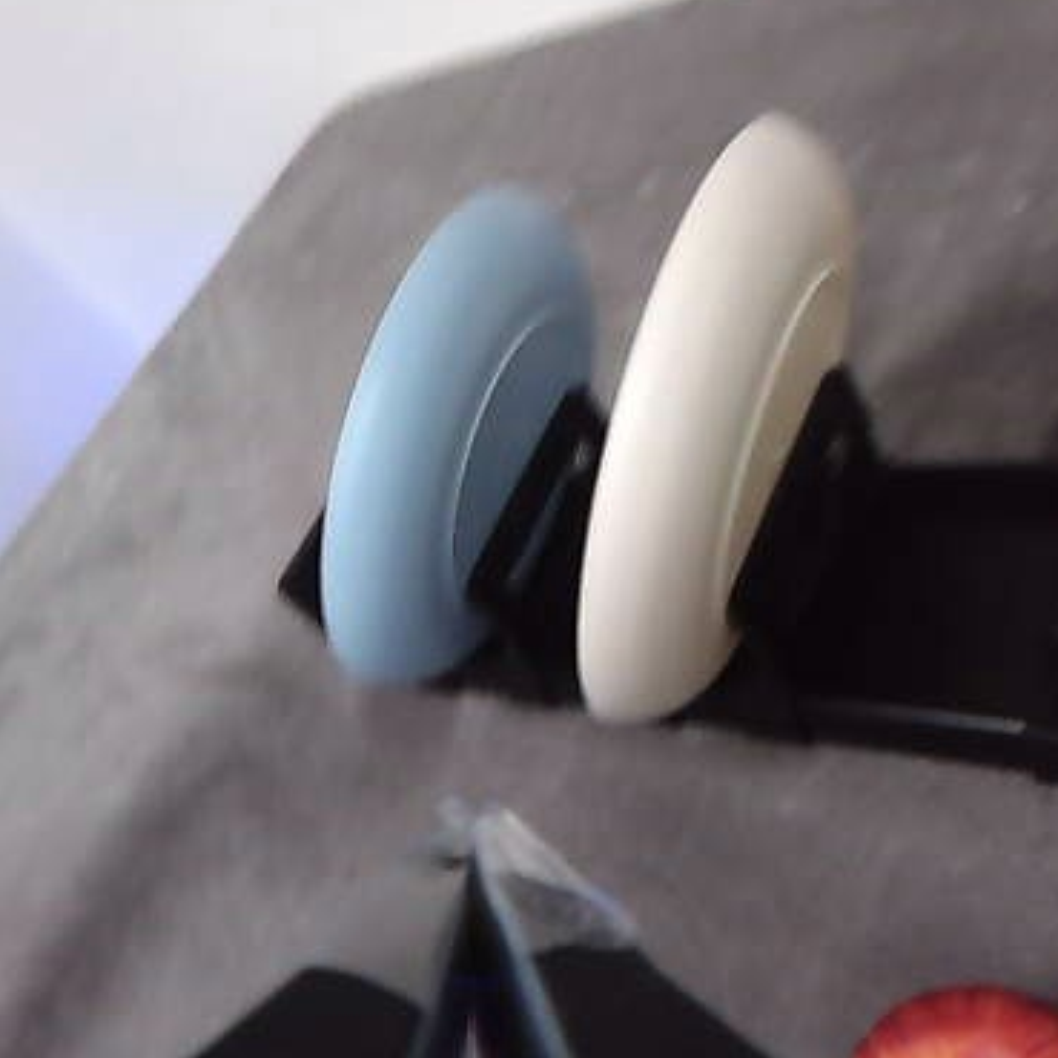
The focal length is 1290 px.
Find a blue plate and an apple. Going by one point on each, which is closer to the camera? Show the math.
Blue plate: pixel (483, 342), depth: about 43.1 cm
Apple: pixel (964, 1045), depth: about 30.4 cm
Compare the depths: 30.4 < 43.1
Closer to the camera: apple
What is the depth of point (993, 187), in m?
0.571
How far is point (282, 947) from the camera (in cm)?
54.1
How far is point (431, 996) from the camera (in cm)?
9.6
